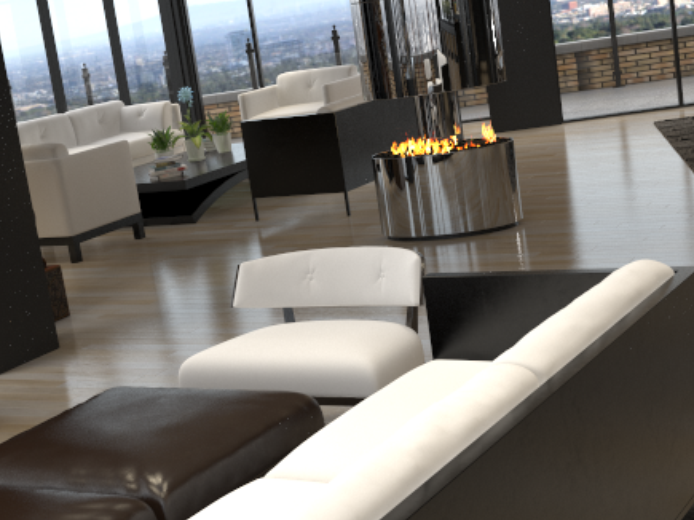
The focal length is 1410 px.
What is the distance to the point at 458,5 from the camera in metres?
8.41

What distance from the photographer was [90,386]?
6.44 meters

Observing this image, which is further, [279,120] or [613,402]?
[279,120]

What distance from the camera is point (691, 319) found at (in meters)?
3.74

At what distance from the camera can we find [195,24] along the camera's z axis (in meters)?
15.1

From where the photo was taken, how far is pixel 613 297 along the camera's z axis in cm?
345

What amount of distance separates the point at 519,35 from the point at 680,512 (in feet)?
33.4

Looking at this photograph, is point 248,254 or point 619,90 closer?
point 248,254

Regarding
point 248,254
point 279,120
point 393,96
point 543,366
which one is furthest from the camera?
point 279,120

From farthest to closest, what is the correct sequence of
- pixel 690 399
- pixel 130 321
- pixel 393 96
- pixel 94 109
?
pixel 94 109
pixel 393 96
pixel 130 321
pixel 690 399

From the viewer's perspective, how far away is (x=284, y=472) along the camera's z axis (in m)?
3.41

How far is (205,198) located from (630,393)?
7897mm

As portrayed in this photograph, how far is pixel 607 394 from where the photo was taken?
125 inches

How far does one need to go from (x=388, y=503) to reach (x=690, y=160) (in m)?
8.24

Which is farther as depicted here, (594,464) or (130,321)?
(130,321)

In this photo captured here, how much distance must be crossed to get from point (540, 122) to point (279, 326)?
8.77 metres

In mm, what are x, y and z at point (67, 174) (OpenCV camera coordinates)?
(-1955, -597, 9772)

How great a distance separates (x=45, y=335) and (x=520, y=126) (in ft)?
23.9

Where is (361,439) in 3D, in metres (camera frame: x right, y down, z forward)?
(0.03, 0.45, 3.53)

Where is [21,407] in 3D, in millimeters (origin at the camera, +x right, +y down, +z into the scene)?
(-1465, 665, 6245)

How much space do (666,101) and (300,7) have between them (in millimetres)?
3925

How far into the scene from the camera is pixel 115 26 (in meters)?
14.1

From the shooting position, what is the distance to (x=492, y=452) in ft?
8.67
